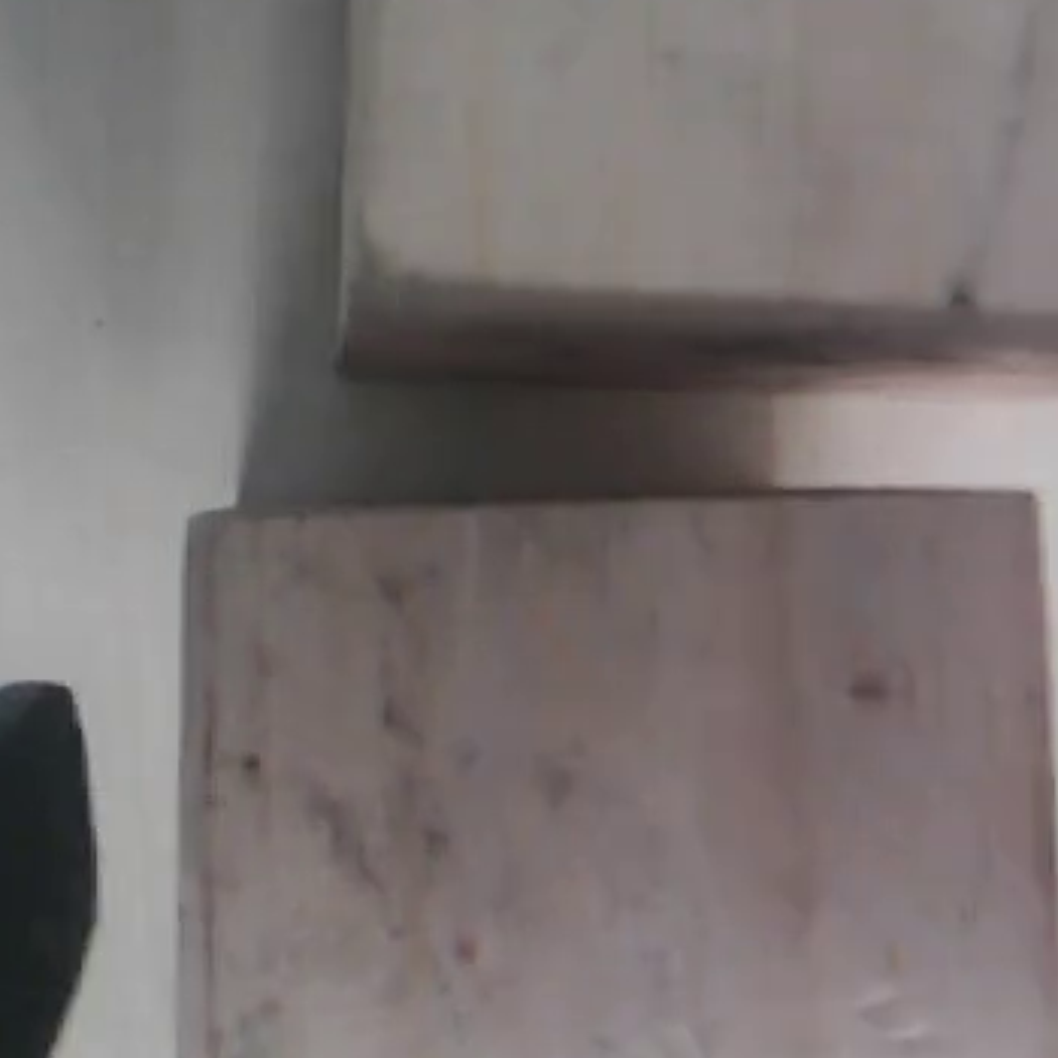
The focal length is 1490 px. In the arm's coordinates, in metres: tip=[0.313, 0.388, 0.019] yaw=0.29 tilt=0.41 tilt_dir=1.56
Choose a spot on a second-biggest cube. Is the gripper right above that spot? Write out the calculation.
Second-biggest cube: at (609, 832)
Spot straight below the gripper: (578, 776)
Offset right in the image ~ -0.002 m
Offset up in the image ~ 0.002 m
Image right, in the arm's axes = (cos(yaw), sin(yaw)) = (cos(0.29), sin(0.29)) = (0.958, 0.286)
Image up, in the arm's axes = (-sin(yaw), cos(yaw)) = (-0.286, 0.958)
Move = offset right * image right + offset up * image up = -0.002 * (0.958, 0.286) + 0.002 * (-0.286, 0.958) = (-0.002, 0.001) m
Goal = tip + move = (0.313, 0.388) + (-0.002, 0.001) = (0.311, 0.389) m
Distance to move = sqrt((-0.002)**2 + 0.001**2) = 0.002 m
Lined up (within 0.02 m)? 0.002 < 0.02, so yes
